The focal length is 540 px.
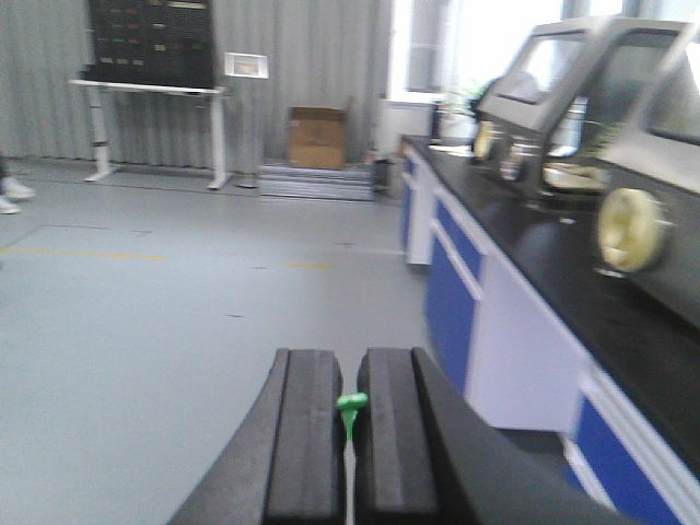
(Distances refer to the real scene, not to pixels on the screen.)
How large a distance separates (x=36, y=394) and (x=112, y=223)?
194.8 centimetres

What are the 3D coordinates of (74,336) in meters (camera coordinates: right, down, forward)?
(-1.084, 0.362, 2.159)

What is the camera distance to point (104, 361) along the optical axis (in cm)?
200.4

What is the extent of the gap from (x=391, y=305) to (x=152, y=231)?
1.725 metres

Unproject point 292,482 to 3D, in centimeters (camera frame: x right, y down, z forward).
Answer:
(-0.8, 3.5, 7.9)

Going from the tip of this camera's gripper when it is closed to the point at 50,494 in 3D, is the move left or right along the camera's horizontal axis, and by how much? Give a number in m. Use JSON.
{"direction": "left", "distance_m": 0.768}

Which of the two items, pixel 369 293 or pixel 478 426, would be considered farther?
pixel 369 293

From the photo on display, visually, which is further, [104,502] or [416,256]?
[416,256]

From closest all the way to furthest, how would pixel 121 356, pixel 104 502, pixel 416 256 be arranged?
1. pixel 104 502
2. pixel 121 356
3. pixel 416 256

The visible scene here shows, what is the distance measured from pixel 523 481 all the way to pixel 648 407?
73.2cm

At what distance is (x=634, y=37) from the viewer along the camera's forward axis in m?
1.496

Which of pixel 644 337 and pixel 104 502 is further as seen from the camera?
pixel 104 502

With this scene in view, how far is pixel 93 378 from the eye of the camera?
6.221ft

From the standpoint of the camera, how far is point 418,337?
236.4 centimetres

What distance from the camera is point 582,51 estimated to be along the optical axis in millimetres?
1513

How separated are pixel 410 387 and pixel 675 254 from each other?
93.2cm

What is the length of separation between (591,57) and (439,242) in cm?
86.0

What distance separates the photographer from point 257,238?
3.454 meters

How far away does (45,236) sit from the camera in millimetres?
3230

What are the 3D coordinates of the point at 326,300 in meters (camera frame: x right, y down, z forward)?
(-0.109, 0.272, 2.654)

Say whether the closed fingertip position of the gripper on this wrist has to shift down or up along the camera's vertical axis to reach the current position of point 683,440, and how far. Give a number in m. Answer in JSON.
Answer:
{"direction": "down", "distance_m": 0.195}

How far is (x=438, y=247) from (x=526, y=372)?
0.658 metres

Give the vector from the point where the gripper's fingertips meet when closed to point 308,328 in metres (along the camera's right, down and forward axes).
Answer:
(-0.173, 0.336, 2.237)

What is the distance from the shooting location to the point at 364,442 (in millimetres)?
83

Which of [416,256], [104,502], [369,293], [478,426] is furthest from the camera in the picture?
[416,256]

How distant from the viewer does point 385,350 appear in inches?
4.41

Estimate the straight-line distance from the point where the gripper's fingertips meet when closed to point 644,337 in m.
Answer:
0.878
